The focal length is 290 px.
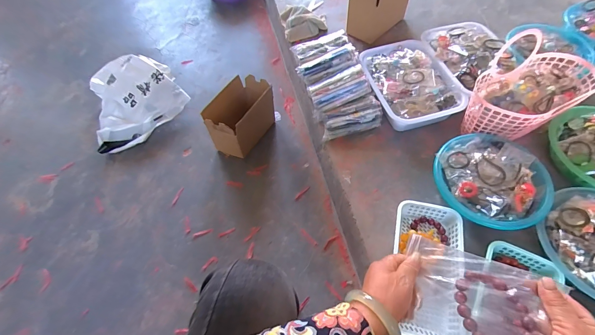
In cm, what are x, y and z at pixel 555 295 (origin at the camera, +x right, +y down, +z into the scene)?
(28.0, 13.9, 31.8)

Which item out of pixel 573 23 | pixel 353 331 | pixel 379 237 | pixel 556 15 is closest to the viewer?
pixel 353 331

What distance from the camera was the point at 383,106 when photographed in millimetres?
758

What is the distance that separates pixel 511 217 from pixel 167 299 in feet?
2.751

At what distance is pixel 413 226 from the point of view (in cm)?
64.5

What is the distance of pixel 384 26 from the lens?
0.966m

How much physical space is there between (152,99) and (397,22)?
89.3 cm

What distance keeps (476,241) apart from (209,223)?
688 millimetres

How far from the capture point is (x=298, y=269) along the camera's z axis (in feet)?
2.623

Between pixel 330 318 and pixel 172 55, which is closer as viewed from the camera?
pixel 330 318

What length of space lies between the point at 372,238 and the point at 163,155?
752 millimetres

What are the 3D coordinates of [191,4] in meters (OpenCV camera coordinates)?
(-0.522, -0.804, 1.447)

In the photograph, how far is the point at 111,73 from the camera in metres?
0.978

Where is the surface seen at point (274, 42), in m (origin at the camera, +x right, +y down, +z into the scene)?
(-0.100, -0.541, 1.265)

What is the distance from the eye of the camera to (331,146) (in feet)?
2.579

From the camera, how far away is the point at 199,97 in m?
1.068

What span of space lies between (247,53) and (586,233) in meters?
1.192

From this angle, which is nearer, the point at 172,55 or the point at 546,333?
the point at 546,333

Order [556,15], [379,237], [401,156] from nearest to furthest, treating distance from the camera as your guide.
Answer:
[379,237] < [401,156] < [556,15]

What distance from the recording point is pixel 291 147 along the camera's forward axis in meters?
1.001

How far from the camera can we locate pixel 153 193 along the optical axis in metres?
0.935

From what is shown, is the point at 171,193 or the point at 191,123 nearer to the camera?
the point at 171,193

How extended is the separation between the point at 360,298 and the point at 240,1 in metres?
1.539
